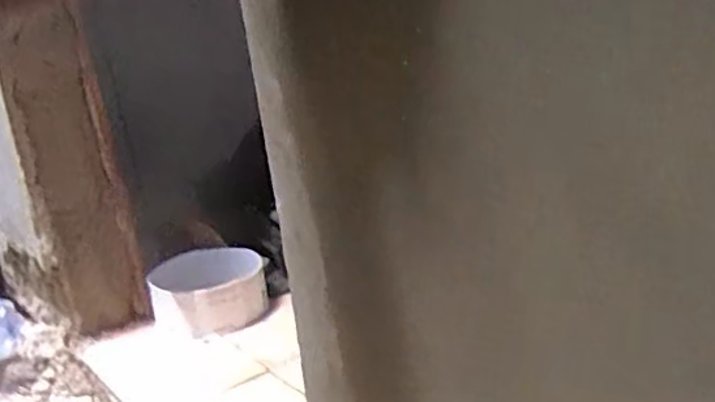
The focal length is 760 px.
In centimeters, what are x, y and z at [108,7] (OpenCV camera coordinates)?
(-43.7, -34.1, 133.7)

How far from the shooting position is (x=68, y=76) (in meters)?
1.157

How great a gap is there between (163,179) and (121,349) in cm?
33.1

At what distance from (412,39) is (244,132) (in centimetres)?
105.4

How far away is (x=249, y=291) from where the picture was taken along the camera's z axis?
47.78 inches

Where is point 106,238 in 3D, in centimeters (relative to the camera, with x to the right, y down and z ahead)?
(-40.0, 5.9, 121.1)

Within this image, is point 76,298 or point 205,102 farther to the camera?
point 205,102

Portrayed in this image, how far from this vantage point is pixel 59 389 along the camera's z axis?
1130 mm

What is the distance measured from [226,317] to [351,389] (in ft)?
2.351

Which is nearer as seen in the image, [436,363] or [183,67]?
[436,363]

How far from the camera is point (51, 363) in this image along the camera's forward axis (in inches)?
46.92

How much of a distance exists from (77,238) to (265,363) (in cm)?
38.1

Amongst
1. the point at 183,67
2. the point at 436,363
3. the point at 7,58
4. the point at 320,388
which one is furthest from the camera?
the point at 183,67

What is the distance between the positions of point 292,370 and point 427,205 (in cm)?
73.9

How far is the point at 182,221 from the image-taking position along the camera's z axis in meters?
1.382

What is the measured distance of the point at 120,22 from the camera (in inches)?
53.15

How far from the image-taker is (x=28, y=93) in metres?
1.152

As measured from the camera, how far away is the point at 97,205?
1.208m

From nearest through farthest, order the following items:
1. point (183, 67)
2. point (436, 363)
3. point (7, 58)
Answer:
1. point (436, 363)
2. point (7, 58)
3. point (183, 67)

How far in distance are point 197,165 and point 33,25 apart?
38.1 centimetres

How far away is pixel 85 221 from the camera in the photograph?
1.207m

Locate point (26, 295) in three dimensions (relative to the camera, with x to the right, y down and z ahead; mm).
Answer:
(-623, 178, 1431)

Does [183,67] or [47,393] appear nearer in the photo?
[47,393]
